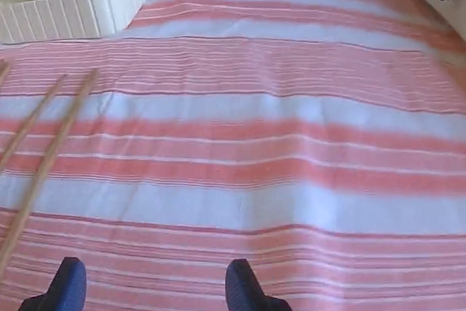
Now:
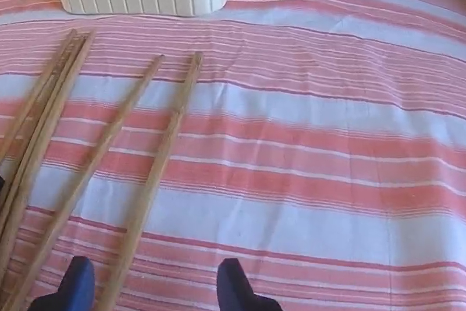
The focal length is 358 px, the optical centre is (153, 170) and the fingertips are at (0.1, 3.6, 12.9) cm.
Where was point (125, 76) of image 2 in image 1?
[36, 94]
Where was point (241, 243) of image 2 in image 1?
[103, 216]
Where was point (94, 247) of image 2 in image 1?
out of view
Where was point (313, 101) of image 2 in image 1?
[186, 98]
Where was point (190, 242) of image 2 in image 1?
[64, 217]
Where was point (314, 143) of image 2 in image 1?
[180, 133]
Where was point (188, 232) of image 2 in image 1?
[63, 209]
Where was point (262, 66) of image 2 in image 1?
[147, 74]
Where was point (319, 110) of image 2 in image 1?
[190, 105]
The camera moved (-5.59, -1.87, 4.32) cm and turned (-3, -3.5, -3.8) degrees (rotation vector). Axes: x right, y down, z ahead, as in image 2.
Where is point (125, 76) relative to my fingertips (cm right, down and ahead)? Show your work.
Same point in image 1: (36, 94)
Lens distortion: too large to triangulate
Estimated depth ≈ 23.9 cm
Right of the camera ≈ -1.9 cm
Down from the camera ≈ -6.5 cm
From the fingertips = (right, down, depth) - fingertips = (-1.9, -6.5, 23.9) - (0.1, 3.6, 12.9) = (-2.0, -10.1, 11.0) cm
Between the fingers? no
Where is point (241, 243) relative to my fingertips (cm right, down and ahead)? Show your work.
Same point in image 1: (103, 216)
Lens distortion: small
Corrected for the turn = (103, 216) rotated by (3, 3.5, 3.8) degrees = (123, 194)
Disparity in x = 123 - 241 = -118 px
Pixels from centre = 123 - 153 = -30 px
Depth = (focal length * move right - pixels from centre * move ahead) / disparity = (358 * (-5.59) - (-30) * 4.32) / (-118) = (-2001.22 - (-129.6)) / (-118) = -1871.62 / (-118) = 15.9 cm
Right of the camera = (x - centre x) * depth / focal length = (241 - 153) * 15.9 / 358 = 3.9 cm
Down from the camera = (y - centre y) * depth / focal length = (243 - 170) * 15.9 / 358 = 3.2 cm
From the fingertips = (right, down, depth) - fingertips = (3.9, 3.2, 15.9) - (0.1, 3.6, 12.9) = (3.8, -0.4, 3.0) cm
Between the fingers? no
